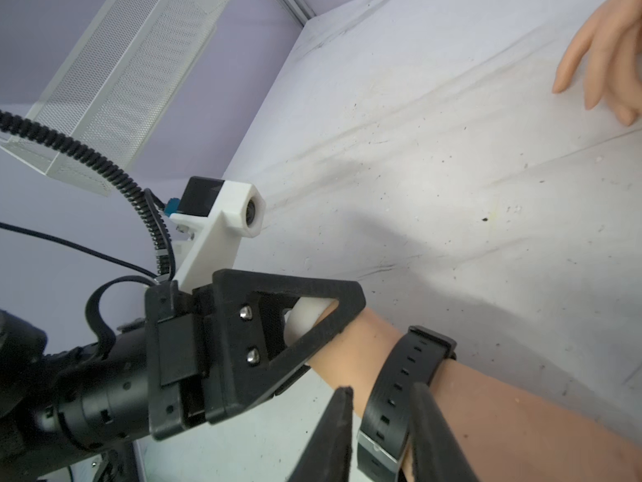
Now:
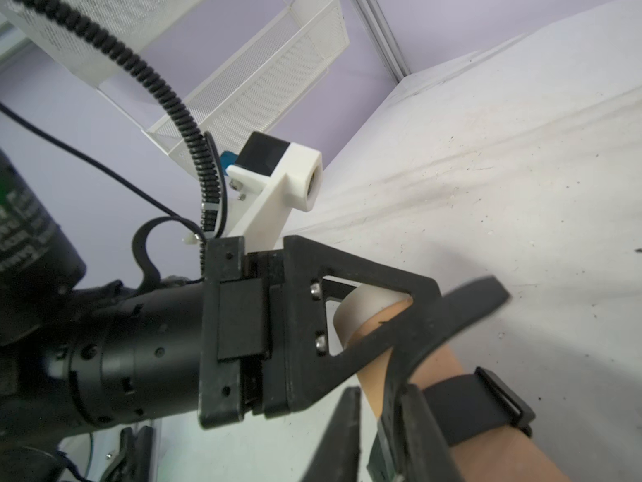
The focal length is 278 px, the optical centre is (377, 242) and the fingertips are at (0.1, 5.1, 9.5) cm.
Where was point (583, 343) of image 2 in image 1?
[446, 300]
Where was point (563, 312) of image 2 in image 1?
[435, 276]
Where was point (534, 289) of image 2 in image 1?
[417, 259]
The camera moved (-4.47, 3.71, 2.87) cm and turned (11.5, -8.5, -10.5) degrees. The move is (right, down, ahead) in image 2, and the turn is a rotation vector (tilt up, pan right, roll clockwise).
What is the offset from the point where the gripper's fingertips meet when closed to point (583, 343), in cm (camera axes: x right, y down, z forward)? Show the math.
Same point in image 1: (446, 300)
Lens distortion: small
Corrected for the turn = (446, 300) rotated by (-11.5, 8.5, 10.5) degrees = (480, 384)
Parallax in x = 480 - 583 = -103 px
Pixels from centre = 480 - 377 = 103 px
Depth = (focal length * move right - pixels from centre * move ahead) / parallax = (278 * (-4.47) - 103 * 2.87) / (-103) = (-1242.66 - 295.61) / (-103) = -1538.27 / (-103) = 14.9 cm
Right of the camera ≈ 11.0 cm
Down from the camera ≈ 5.1 cm
From the fingertips = (right, down, depth) - fingertips = (11.0, 5.1, 14.9) - (0.1, 5.1, 9.5) = (10.9, 0.0, 5.4) cm
Would closing now pinch that exact spot? no
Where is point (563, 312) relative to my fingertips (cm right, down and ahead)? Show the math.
Same point in image 1: (435, 276)
Lens distortion: small
Corrected for the turn = (435, 276) rotated by (-11.5, 8.5, 10.5) degrees = (470, 353)
Parallax in x = 470 - 563 = -93 px
Pixels from centre = 470 - 377 = 93 px
Depth = (focal length * move right - pixels from centre * move ahead) / parallax = (278 * (-4.47) - 93 * 2.87) / (-93) = (-1242.66 - 266.91) / (-93) = -1509.57 / (-93) = 16.2 cm
Right of the camera ≈ 10.8 cm
Down from the camera ≈ 3.8 cm
From the fingertips = (right, down, depth) - fingertips = (10.8, 3.8, 16.2) - (0.1, 5.1, 9.5) = (10.7, -1.3, 6.7) cm
Would closing now pinch that exact spot? no
